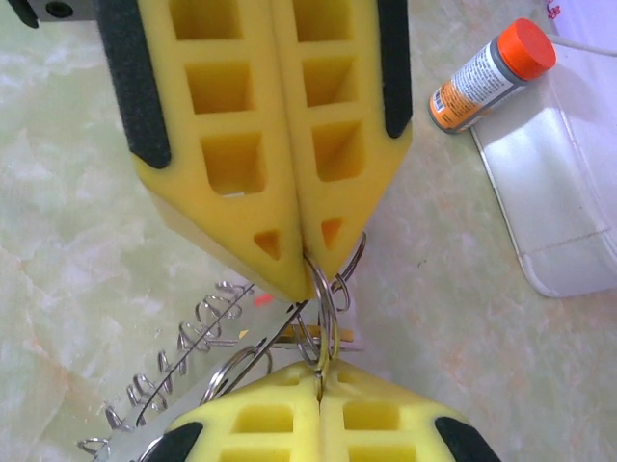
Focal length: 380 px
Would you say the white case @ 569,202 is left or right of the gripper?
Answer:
right
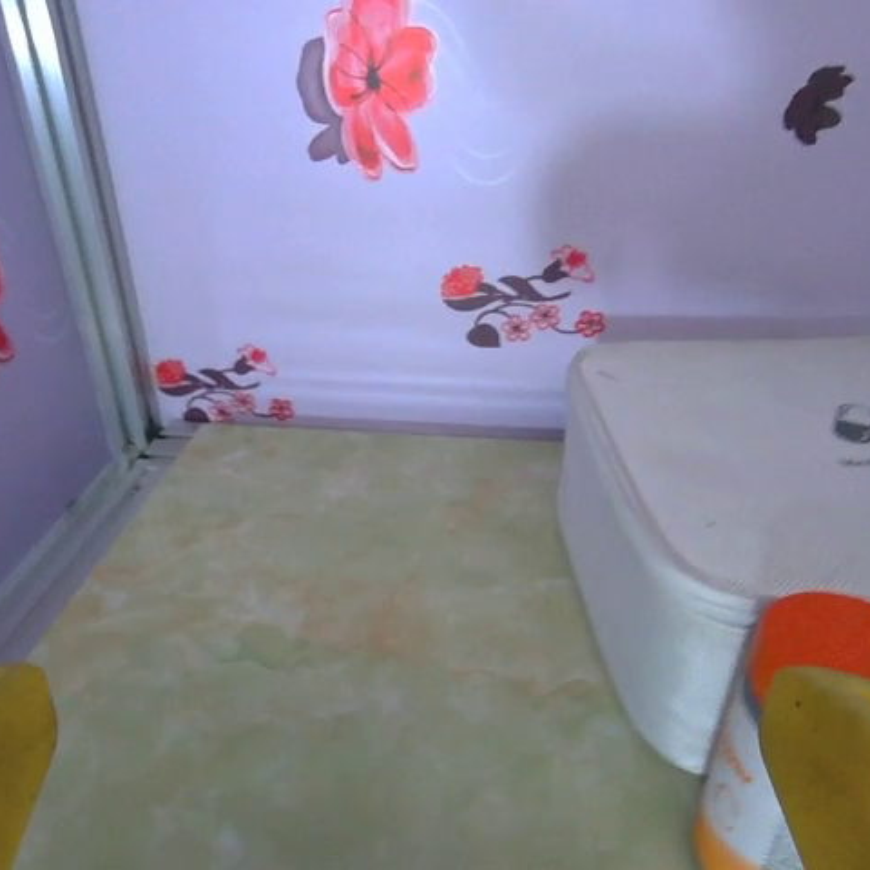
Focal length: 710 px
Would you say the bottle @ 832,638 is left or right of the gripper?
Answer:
right
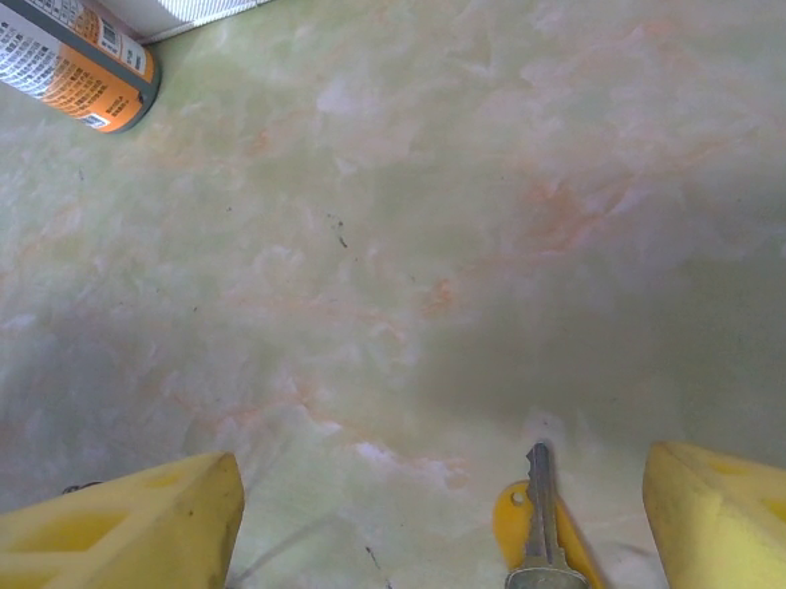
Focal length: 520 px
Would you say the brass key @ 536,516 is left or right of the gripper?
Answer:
right
